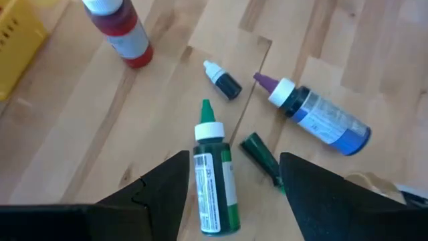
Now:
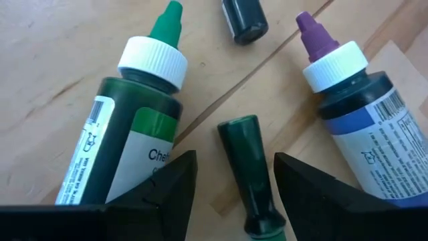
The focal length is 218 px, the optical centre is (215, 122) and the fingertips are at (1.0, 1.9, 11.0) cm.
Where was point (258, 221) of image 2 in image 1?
[276, 177]
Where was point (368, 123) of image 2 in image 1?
[305, 113]
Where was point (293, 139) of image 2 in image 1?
[280, 131]
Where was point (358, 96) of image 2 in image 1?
[297, 102]
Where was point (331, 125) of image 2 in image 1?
[293, 119]
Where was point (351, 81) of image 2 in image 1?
[291, 96]
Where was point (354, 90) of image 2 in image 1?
[294, 99]
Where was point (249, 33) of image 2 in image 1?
[235, 95]
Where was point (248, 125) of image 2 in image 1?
[254, 138]
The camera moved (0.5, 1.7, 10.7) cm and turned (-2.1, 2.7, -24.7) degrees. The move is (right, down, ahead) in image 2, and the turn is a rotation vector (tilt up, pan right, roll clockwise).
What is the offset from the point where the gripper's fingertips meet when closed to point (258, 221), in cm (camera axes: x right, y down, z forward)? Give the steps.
Same point in image 1: (276, 177)
Lens distortion: small
Corrected for the turn = (276, 177) rotated by (2.1, -2.7, 24.7) degrees = (239, 186)
Shift in y = 186 - 221 = -35 px
Pixels from centre = 186 - 122 = 64 px
Depth = (focal length × move down - pixels from centre × move ahead) / shift = (218 × 1.7 - 64 × 10.7) / (-35) = (370.6 - 684.8) / (-35) = -314.2 / (-35) = 9.0 cm
Right of the camera = (x - centre x) × depth / focal length = (258 - 215) × 9.0 / 218 = 1.8 cm
Down from the camera = (y - centre y) × depth / focal length = (221 - 122) × 9.0 / 218 = 4.1 cm
From the fingertips = (right, down, depth) - fingertips = (1.8, 4.1, 9.0) - (1.0, 1.9, 11.0) = (0.8, 2.2, -2.0) cm
Between the fingers? maybe
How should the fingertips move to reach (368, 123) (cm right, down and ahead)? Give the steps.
Same point in image 1: (305, 113)
Lens distortion: small
Corrected for the turn = (305, 113) rotated by (2.1, -2.7, 24.7) degrees = (291, 141)
Shift in x = 291 - 368 = -77 px
Pixels from centre = 291 - 215 = 76 px
Depth = (focal length × move right - pixels from centre × move ahead) / shift = (218 × 0.5 - 76 × 10.7) / (-77) = (109 - 813.2) / (-77) = -704.2 / (-77) = 9.1 cm
Right of the camera = (x - centre x) × depth / focal length = (368 - 215) × 9.1 / 218 = 6.4 cm
Down from the camera = (y - centre y) × depth / focal length = (123 - 122) × 9.1 / 218 = 0.0 cm
From the fingertips = (right, down, depth) - fingertips = (6.4, 0.0, 9.1) - (1.0, 1.9, 11.0) = (5.4, -1.9, -1.9) cm
Between the fingers? no
